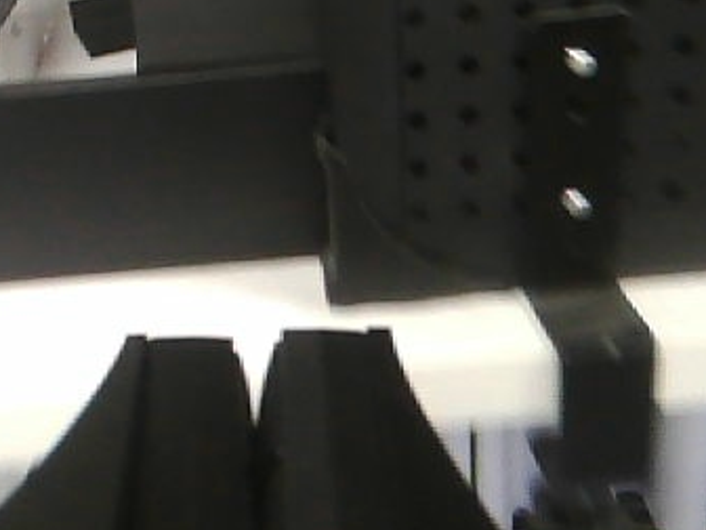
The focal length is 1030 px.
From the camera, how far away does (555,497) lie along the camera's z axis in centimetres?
37.3

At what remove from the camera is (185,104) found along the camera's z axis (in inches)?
13.26

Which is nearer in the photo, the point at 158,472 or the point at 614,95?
the point at 158,472

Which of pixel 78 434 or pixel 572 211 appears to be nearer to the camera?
pixel 78 434

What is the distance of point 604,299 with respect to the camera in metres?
0.341

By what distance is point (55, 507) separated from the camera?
0.079m

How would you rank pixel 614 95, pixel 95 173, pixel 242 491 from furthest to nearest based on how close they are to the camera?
pixel 95 173, pixel 614 95, pixel 242 491

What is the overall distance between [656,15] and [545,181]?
0.194ft

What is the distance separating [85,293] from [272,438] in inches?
10.95

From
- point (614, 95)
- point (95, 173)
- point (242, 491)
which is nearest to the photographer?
point (242, 491)

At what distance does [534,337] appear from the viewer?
33.4 cm

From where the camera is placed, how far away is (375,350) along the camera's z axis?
0.362 feet

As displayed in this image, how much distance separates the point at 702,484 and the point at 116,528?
1354 mm

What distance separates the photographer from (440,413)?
0.339 metres

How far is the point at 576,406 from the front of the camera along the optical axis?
33.2 cm

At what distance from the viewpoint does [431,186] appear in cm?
32.6

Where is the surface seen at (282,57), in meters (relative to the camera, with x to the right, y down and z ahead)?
(-0.023, -0.069, 0.342)

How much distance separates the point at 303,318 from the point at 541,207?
8.4 centimetres

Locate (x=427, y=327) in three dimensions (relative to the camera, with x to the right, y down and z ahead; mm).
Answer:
(23, 19, 339)

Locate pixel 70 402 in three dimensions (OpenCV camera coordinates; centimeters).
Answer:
(-8.7, 4.3, 32.2)

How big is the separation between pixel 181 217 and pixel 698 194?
0.169 meters

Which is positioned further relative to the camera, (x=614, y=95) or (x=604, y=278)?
(x=604, y=278)

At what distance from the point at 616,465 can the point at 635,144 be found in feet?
0.329
